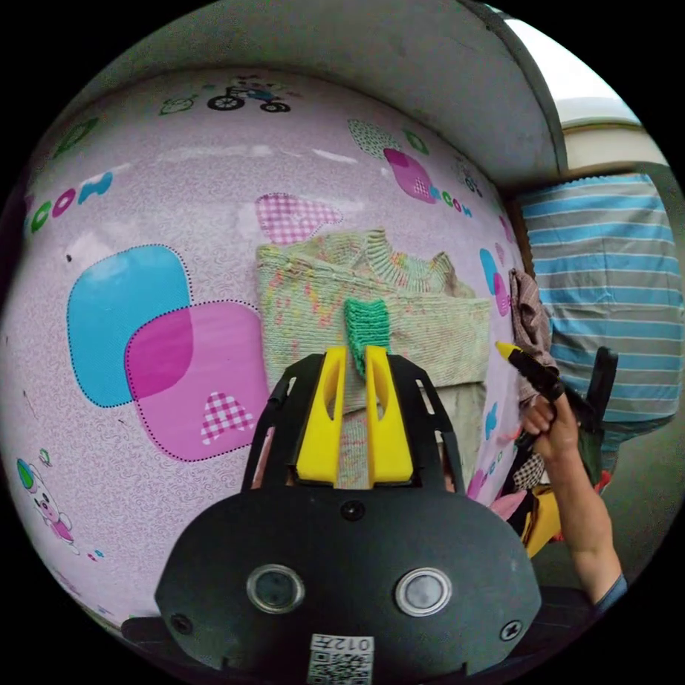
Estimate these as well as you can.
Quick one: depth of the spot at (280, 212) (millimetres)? Around 175 millimetres.
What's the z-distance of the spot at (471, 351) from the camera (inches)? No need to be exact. Roughly 11 inches from the viewpoint.
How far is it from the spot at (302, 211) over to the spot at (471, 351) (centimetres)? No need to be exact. That's roughly 29 centimetres.
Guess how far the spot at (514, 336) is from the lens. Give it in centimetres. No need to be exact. That's 50 centimetres.
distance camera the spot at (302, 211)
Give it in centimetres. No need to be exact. 19 centimetres.
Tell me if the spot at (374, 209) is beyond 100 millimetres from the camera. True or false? true
